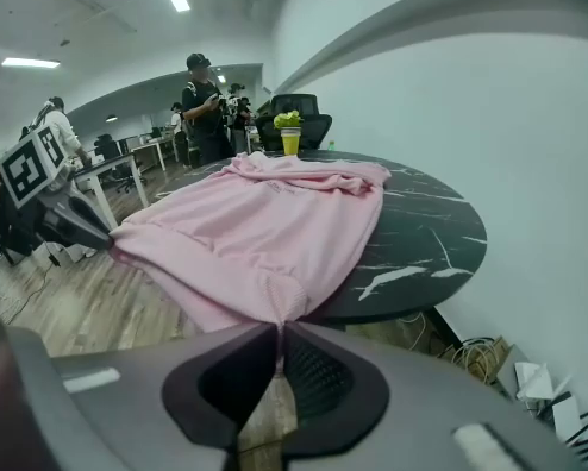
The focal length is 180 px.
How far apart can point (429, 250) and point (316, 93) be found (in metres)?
2.250

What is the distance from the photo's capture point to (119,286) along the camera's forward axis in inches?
36.78

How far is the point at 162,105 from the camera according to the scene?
3143 millimetres

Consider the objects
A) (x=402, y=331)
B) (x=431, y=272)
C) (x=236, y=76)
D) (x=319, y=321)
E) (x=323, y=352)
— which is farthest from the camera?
(x=236, y=76)

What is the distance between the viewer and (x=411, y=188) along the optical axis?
38.2cm

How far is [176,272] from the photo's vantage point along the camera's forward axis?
0.139 meters

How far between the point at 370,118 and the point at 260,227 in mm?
1285

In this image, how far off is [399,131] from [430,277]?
1043 millimetres

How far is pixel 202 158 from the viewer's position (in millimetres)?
1684

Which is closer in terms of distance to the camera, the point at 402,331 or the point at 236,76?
the point at 402,331

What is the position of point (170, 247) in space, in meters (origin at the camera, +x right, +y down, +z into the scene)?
(-0.126, 0.013, 0.161)

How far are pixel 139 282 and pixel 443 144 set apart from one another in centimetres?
192.0

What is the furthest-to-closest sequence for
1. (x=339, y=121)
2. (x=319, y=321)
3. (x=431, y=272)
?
1. (x=339, y=121)
2. (x=431, y=272)
3. (x=319, y=321)

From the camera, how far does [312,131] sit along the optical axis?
3.791 feet

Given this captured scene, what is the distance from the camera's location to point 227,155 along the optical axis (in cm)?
181.6

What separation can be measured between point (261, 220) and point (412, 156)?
982mm

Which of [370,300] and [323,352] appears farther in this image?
[370,300]

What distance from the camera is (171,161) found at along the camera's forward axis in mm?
3972

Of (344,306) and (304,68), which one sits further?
(304,68)

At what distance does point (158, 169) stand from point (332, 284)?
5.360 metres

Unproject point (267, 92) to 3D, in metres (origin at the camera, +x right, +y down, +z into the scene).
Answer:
(-0.545, -3.089, 3.228)

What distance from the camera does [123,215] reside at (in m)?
1.803

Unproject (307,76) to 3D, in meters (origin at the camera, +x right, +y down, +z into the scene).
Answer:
(0.193, -1.979, 1.805)
